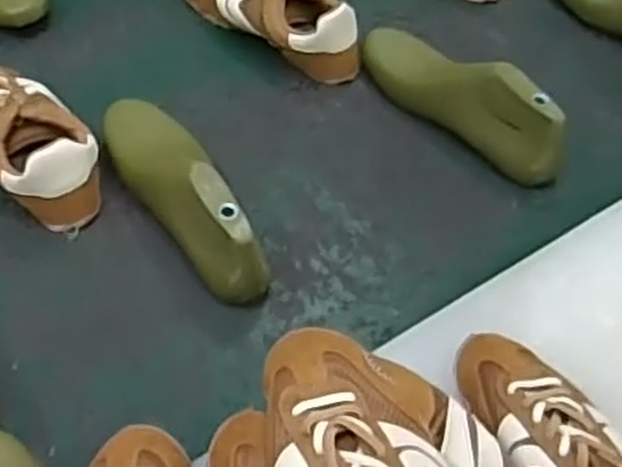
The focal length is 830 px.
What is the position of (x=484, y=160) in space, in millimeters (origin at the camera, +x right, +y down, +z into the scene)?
(171, -72, 829)

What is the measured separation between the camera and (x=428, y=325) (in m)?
0.647

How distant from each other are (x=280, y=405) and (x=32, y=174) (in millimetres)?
359

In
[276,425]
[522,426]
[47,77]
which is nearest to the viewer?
[276,425]

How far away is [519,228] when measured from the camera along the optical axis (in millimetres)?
771

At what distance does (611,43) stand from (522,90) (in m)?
0.267

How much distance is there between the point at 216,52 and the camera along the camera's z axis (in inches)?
35.91

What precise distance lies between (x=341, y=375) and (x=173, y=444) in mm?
138

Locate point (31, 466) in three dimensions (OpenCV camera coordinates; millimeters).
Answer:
(-177, 147, 514)

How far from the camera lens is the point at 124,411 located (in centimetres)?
62.7

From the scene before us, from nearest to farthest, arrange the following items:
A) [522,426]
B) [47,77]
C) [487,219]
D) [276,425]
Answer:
[276,425] → [522,426] → [487,219] → [47,77]

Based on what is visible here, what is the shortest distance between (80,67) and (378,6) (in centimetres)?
36.2

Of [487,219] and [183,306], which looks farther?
[487,219]

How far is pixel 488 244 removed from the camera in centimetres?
76.1

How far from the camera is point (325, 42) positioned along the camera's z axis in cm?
84.4

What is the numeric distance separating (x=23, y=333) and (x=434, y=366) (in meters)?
0.331

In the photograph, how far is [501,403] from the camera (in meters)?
0.548

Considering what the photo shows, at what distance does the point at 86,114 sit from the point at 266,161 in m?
0.192

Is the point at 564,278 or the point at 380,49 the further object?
the point at 380,49

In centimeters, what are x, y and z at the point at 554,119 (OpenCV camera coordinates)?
(21.7, -10.1, 74.8)

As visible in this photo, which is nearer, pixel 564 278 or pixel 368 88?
pixel 564 278

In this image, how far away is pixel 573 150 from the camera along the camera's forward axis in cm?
84.0

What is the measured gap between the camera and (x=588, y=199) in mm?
778
